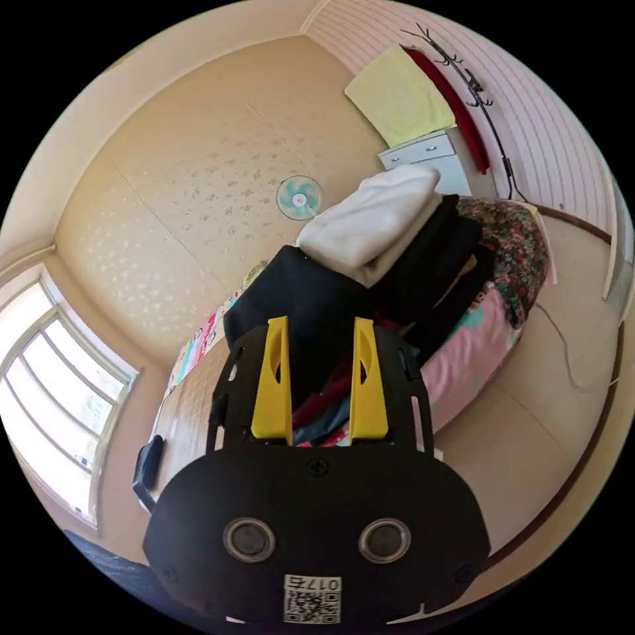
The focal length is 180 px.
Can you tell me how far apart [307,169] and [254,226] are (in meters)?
0.749

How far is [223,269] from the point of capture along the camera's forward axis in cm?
165.0

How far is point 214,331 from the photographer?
1.371 metres

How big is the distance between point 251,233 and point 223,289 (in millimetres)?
621

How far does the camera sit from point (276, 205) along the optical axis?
1.493 metres

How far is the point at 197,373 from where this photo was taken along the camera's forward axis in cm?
104.8

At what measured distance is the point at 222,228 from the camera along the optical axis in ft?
4.789

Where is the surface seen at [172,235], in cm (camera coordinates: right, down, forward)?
(-136.7, -86.1, 132.7)

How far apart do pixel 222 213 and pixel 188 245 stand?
1.475 feet

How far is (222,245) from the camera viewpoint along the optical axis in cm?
153.9

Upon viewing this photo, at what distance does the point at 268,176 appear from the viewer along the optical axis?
133.6cm

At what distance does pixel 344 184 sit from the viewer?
1527 mm

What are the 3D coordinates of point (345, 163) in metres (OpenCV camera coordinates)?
(0.288, -1.597, 1.409)

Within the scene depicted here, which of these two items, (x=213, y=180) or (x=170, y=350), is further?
(x=170, y=350)

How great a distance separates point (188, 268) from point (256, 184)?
3.365 ft

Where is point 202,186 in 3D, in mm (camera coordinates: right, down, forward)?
(-1031, -1255, 1210)

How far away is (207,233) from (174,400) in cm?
145.6

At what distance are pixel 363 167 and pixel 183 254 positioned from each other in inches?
78.86

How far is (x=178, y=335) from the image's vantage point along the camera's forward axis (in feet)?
5.920
